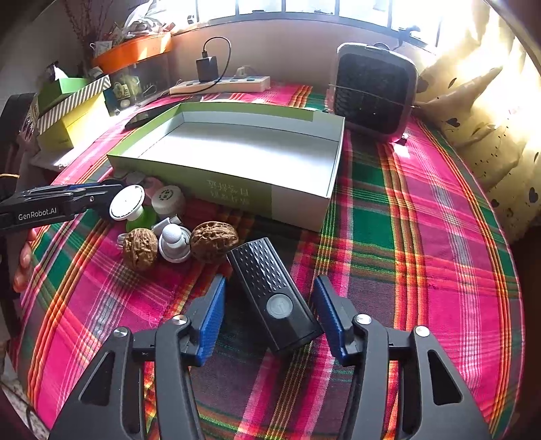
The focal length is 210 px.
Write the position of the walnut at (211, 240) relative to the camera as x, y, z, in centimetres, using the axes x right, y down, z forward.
(-3.3, 0.8, 11.7)
